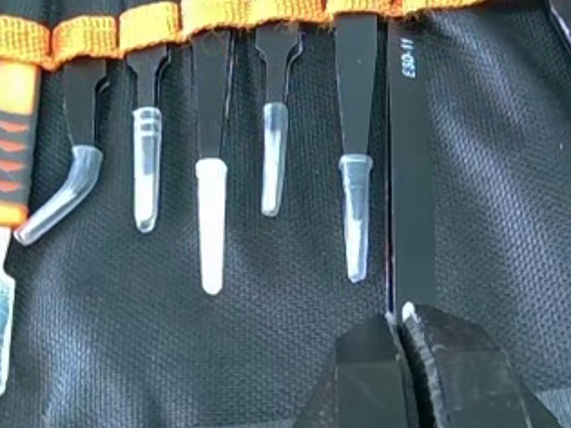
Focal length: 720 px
the orange slot strip at (243, 6) depth (from camera): 16 cm
camera-to-surface at (537, 17) distance: 15 cm
depth to the surface at (359, 111): 14 cm
est. distance the surface at (359, 111) to the surface at (256, 13): 3 cm
